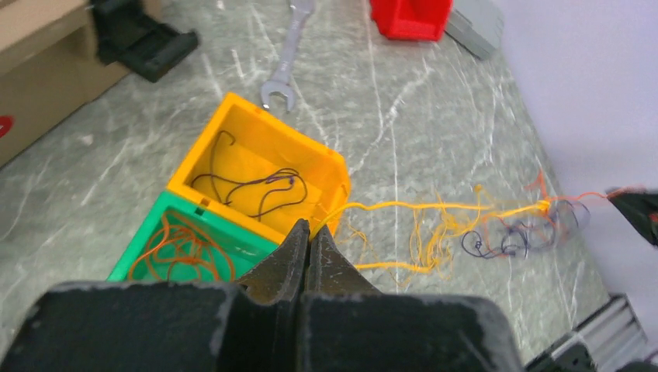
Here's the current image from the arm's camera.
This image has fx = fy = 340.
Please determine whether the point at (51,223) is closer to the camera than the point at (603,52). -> yes
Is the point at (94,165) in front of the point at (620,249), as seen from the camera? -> yes
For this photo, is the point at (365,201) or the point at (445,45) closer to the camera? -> the point at (365,201)
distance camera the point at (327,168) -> approximately 38.9 centimeters
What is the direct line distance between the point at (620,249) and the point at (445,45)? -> approximately 52.4 centimeters
